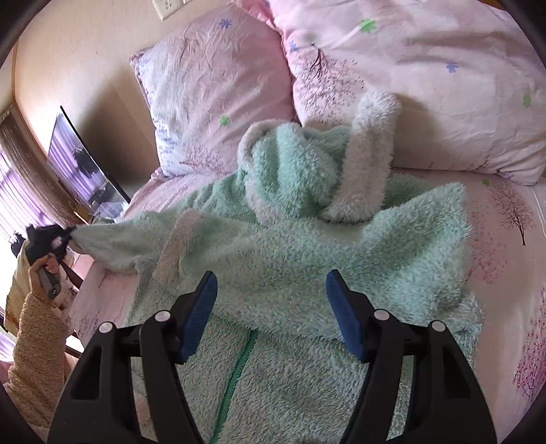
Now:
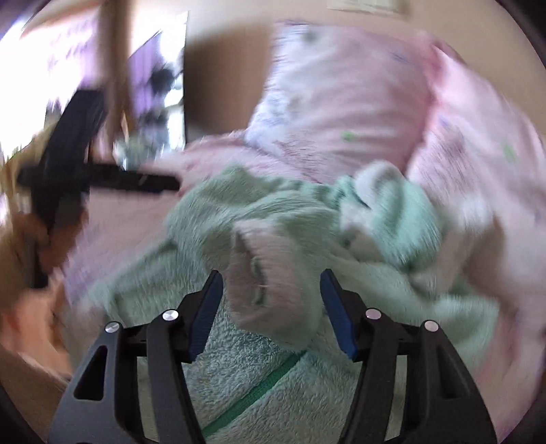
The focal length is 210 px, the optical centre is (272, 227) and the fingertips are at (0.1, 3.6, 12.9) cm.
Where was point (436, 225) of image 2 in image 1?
[316, 153]
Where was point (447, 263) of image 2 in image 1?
[361, 177]
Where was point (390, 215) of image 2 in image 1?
[266, 173]
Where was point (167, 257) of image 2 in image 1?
[149, 294]
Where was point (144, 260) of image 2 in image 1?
[132, 310]
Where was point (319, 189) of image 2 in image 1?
[226, 181]
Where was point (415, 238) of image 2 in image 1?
[296, 181]
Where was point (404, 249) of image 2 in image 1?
[292, 197]
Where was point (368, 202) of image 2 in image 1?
[249, 172]
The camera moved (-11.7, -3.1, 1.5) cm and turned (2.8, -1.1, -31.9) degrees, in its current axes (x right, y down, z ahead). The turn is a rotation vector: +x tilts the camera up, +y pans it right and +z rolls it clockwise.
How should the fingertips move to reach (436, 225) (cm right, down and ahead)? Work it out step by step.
Same point in image 1: (316, 153)
Lens distortion: too large to triangulate
Depth by eye: about 19.8 cm
Right of the camera: about 20.0 cm
Down from the camera: about -0.2 cm
From the fingertips = (right, down, depth) - fingertips = (20.0, -0.2, 19.8) - (0.1, 3.6, 12.9) = (19.9, -3.8, 6.9) cm
Would the fingertips close on that exact spot? no
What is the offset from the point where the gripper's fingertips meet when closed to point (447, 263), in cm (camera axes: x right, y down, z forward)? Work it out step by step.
Same point in image 1: (361, 177)
Lens distortion: too large to triangulate
Depth by eye: about 20.1 cm
Right of the camera: about 23.1 cm
Down from the camera: about 4.7 cm
From the fingertips = (right, down, depth) - fingertips = (23.1, 4.7, 20.1) - (0.1, 3.6, 12.9) = (23.0, 1.1, 7.2) cm
Would the fingertips close on that exact spot? no
